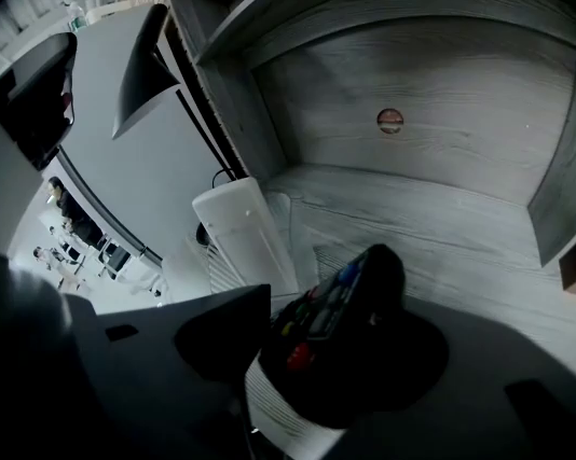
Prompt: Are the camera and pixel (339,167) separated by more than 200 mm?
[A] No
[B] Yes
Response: B

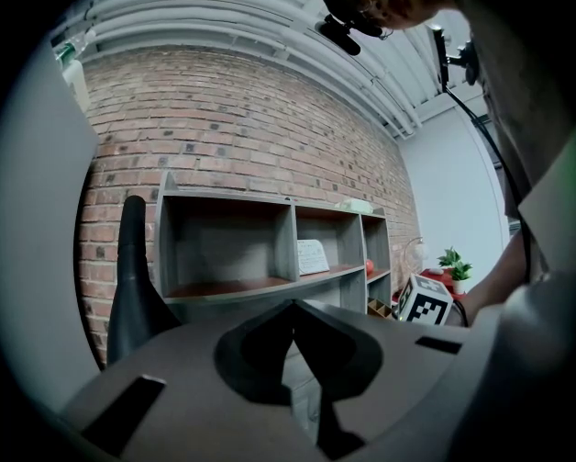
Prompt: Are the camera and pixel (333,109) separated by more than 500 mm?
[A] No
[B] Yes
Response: B

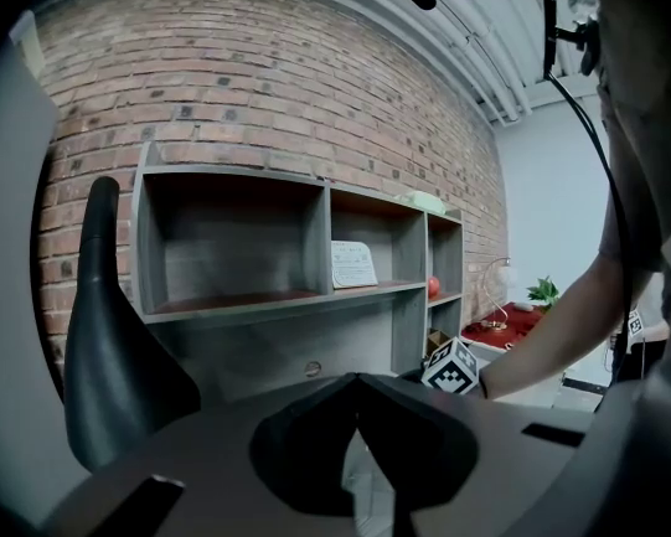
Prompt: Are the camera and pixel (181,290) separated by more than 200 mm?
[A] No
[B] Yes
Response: B

